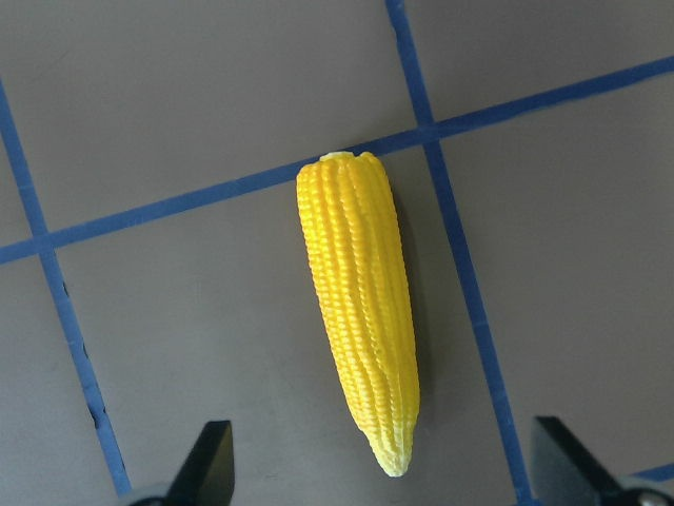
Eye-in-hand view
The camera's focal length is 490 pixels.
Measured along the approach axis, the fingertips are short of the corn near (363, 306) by 8.9cm.
